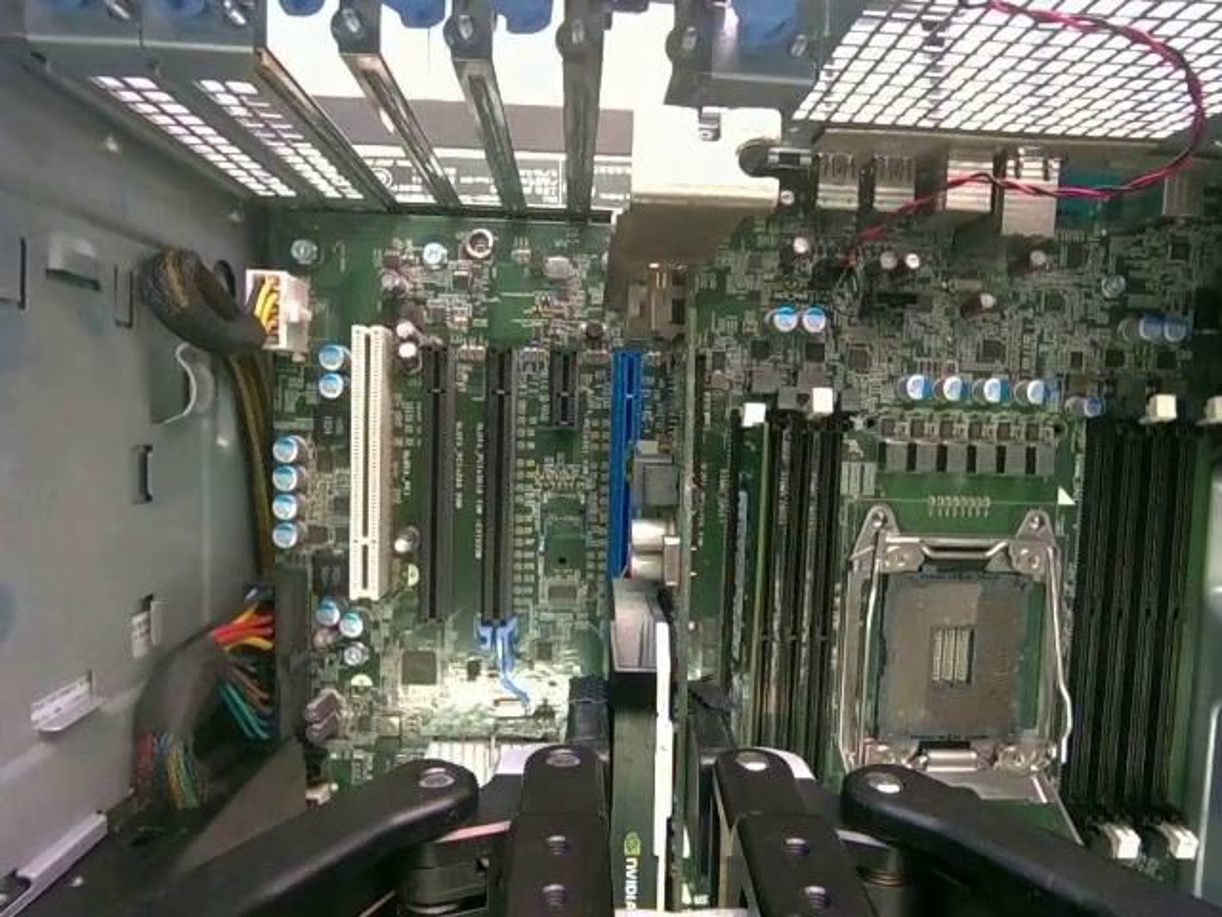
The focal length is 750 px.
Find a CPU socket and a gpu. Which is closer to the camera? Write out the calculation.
CPU socket: pixel (948, 650), depth ~ 25.8 cm
Gpu: pixel (644, 736), depth ~ 12.9 cm
Comparison: 12.9 < 25.8
Closer: gpu
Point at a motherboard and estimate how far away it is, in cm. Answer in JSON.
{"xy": [554, 537], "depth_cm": 25.1}
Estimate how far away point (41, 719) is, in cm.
15.2
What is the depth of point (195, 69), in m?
0.142
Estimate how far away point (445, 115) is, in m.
0.166
